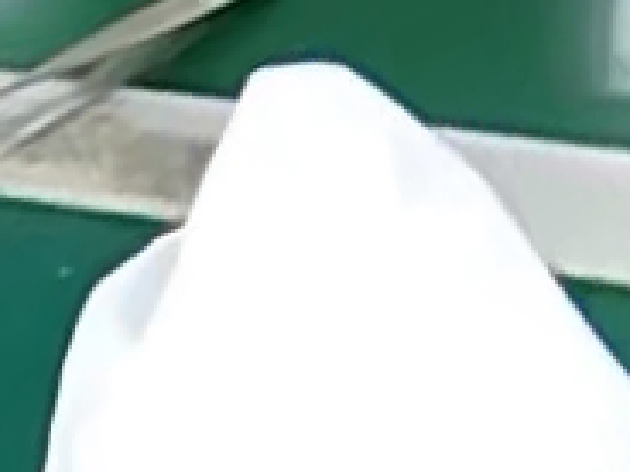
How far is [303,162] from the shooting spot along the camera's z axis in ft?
1.211

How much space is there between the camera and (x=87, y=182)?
424 mm

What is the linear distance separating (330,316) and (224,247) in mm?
24

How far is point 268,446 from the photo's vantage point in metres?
0.376

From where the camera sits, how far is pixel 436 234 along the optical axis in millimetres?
379

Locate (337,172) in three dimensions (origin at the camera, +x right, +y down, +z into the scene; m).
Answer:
(0.004, -0.012, 0.371)

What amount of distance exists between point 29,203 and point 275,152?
0.075 metres

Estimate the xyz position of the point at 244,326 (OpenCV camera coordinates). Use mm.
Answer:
(-13, 17, 370)

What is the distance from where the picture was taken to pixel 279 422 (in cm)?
37.6

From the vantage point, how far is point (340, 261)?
1.231 feet

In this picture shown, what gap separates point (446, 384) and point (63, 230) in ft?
0.299

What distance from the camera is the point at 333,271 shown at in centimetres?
37.4

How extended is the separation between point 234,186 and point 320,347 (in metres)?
0.034

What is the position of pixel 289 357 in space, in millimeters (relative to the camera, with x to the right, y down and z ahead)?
(-5, 23, 374)

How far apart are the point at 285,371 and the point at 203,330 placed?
1.8 centimetres

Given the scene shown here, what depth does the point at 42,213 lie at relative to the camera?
16.62 inches

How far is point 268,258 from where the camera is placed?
1.213 ft
